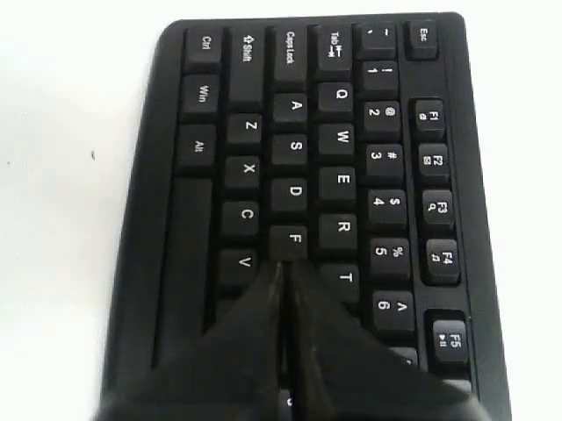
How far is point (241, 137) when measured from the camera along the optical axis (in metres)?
0.179

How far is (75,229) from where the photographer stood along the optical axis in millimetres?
191

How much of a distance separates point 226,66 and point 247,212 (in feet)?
0.221

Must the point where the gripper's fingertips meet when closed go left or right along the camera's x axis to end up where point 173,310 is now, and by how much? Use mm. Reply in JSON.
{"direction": "left", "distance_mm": 42}

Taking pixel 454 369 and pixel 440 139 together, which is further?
pixel 440 139

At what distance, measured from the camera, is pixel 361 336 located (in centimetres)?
7.7

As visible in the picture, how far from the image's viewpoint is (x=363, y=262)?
0.535ft

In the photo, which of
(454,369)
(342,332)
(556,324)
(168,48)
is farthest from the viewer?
(168,48)

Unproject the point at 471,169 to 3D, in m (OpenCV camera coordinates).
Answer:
(0.075, -0.009, 0.171)

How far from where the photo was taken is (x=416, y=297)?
0.158m

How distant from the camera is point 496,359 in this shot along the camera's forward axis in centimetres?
15.2

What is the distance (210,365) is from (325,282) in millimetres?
99

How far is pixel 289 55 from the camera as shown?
18.8 cm

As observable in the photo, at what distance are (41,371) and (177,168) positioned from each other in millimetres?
97

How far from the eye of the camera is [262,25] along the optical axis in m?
0.195

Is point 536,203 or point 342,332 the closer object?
point 342,332

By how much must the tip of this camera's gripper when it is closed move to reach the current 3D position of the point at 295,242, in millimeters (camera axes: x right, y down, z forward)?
(4, -15, 45)

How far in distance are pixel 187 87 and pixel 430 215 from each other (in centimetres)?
11.3

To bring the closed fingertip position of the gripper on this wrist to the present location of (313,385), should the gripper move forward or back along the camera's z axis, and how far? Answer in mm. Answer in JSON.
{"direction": "back", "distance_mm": 61}

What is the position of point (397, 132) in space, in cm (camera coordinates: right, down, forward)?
(4.7, -2.4, 17.5)

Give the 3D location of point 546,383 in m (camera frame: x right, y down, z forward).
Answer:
(0.102, 0.074, 0.167)

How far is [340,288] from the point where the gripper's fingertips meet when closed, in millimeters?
43

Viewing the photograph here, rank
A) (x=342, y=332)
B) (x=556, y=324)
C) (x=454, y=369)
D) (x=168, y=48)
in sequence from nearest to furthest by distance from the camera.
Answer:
(x=342, y=332) < (x=454, y=369) < (x=556, y=324) < (x=168, y=48)

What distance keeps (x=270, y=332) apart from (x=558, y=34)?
0.703ft

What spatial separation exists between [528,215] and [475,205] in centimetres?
3.6

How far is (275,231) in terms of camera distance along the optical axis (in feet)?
0.546

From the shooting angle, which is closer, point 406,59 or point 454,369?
point 454,369
